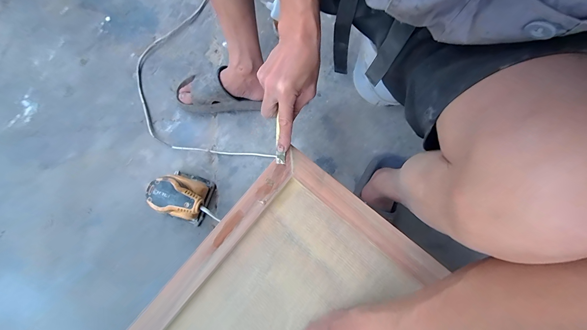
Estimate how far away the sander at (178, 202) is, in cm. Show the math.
Edge pixels: (145, 191), (220, 220)
Real size ≈ 18.0 cm
Size in pixels = √((220 − 145)² + (220 − 191)²) = 80 px
Focal length ≈ 250 px
Distance from the camera = focal length × real size ÷ size in pixels = 250 × 18.0 ÷ 80 = 56.2 cm
